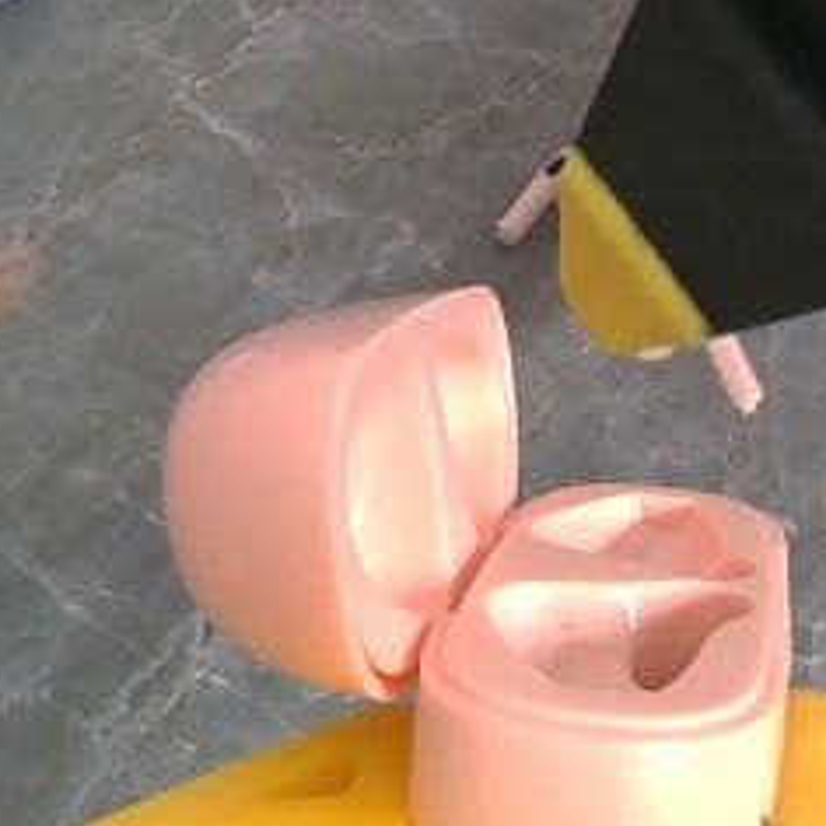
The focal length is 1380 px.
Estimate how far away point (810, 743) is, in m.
0.080
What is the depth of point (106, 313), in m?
0.279
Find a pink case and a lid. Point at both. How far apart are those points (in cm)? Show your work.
Pink case: pixel (593, 638), depth ≈ 8.1 cm
Lid: pixel (344, 449), depth ≈ 7.2 cm
Offset in the image plane ≈ 1.8 cm
Depth offset = 8.1 − 7.2 = 0.9 cm
Total distance = √(offset in the image plane² + depth offset²) = √(1.8² + 0.9²) = 2.0 cm
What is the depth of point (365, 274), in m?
0.302
